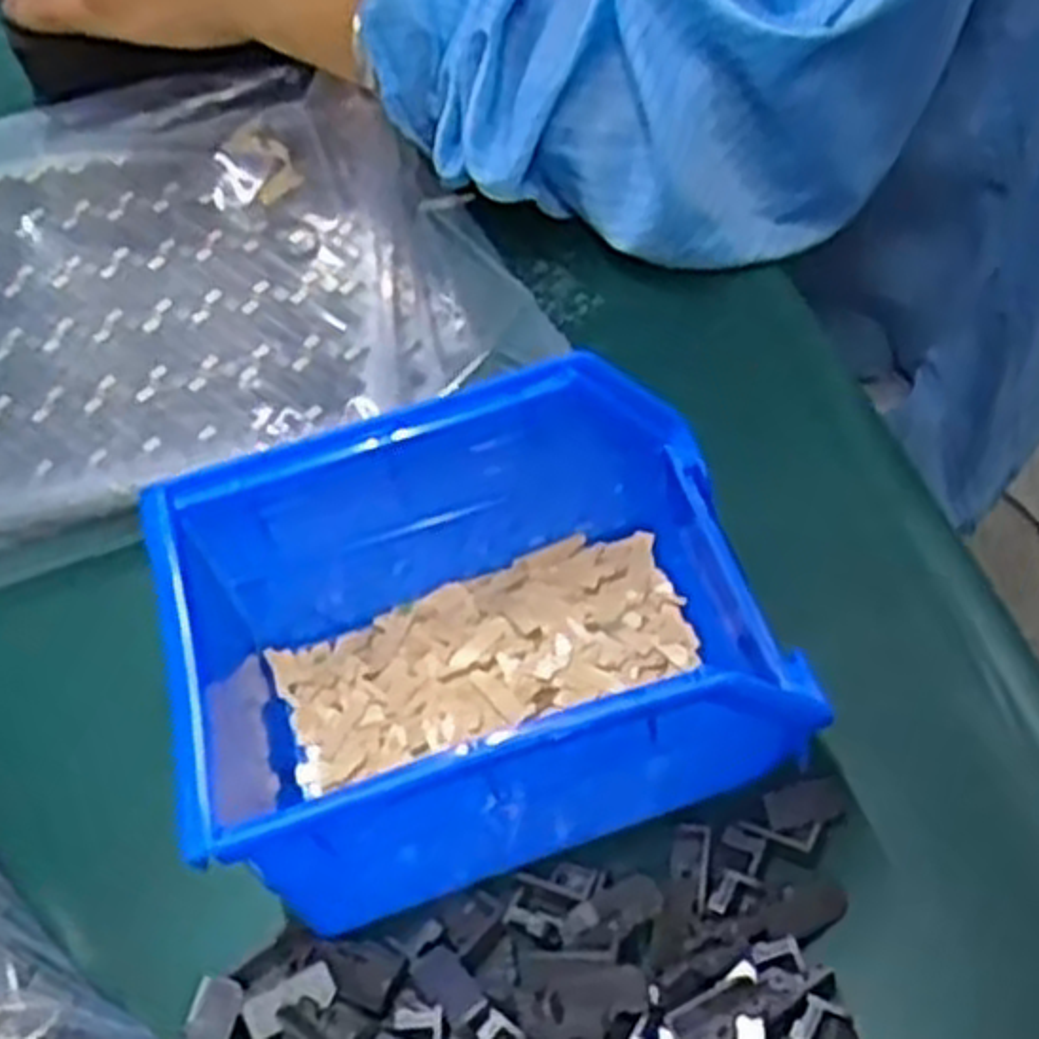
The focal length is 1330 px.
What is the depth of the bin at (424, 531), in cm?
33.4
